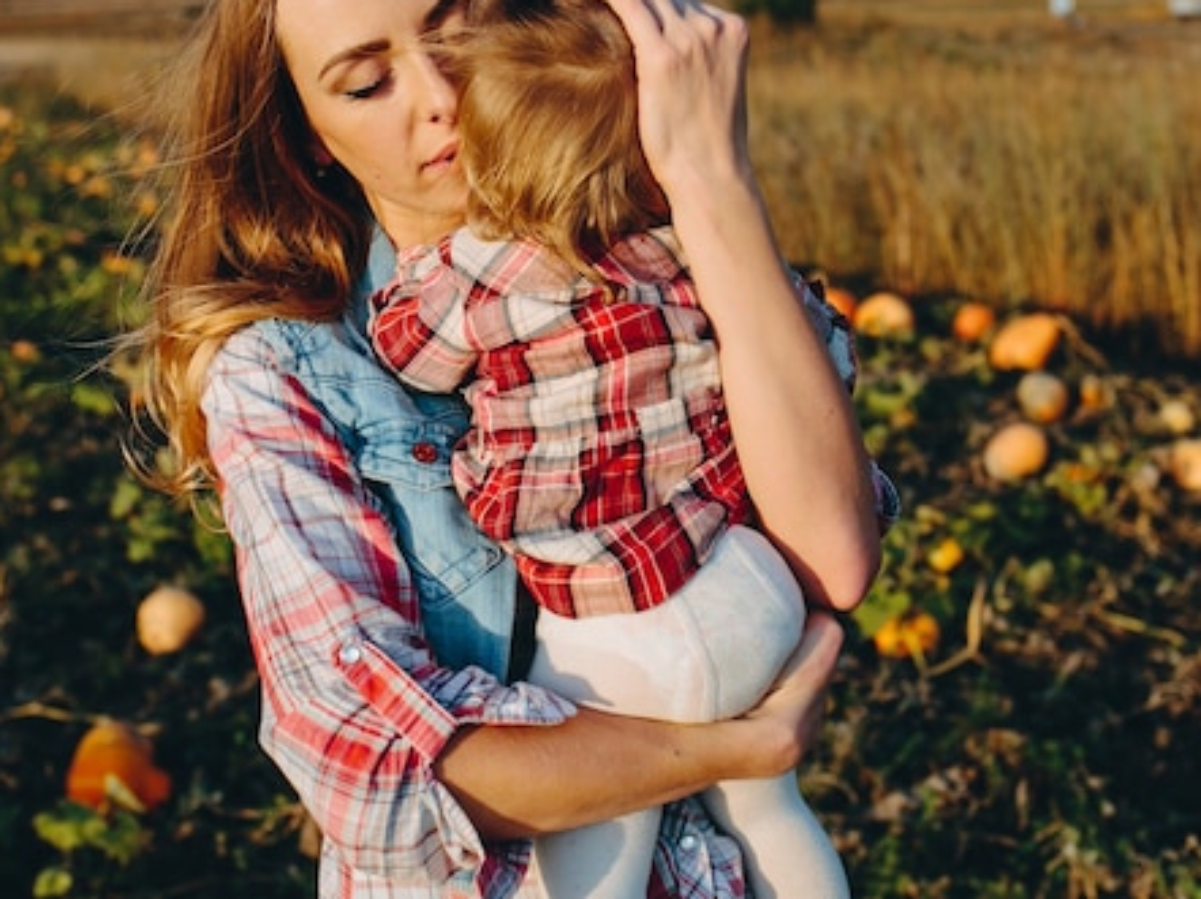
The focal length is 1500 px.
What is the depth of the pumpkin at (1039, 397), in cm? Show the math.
Edges: (1015, 397), (1069, 397)
Actual size ≈ 19.1 cm
Size in the image = 1069 − 1015 = 54 px
Distance from the camera = focal length × actual size ÷ size in the image = 1500 × 19.1 ÷ 54 = 530.6 cm
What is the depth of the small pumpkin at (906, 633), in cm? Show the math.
Edges: (873, 635), (940, 635)
Actual size ≈ 18.0 cm
Size in the image = 940 − 873 = 67 px
Distance from the camera = focal length × actual size ÷ size in the image = 1500 × 18.0 ÷ 67 = 403.0 cm
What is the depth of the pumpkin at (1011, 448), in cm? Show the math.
Edges: (983, 452), (1049, 451)
Actual size ≈ 21.9 cm
Size in the image = √((1049 − 983)² + (452 − 451)²) = 66 px
Distance from the camera = focal length × actual size ÷ size in the image = 1500 × 21.9 ÷ 66 = 497.7 cm
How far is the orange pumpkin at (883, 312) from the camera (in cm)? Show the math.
Edges: (854, 316), (914, 316)
Actual size ≈ 24.4 cm
Size in the image = 914 − 854 = 60 px
Distance from the camera = focal length × actual size ÷ size in the image = 1500 × 24.4 ÷ 60 = 610.0 cm
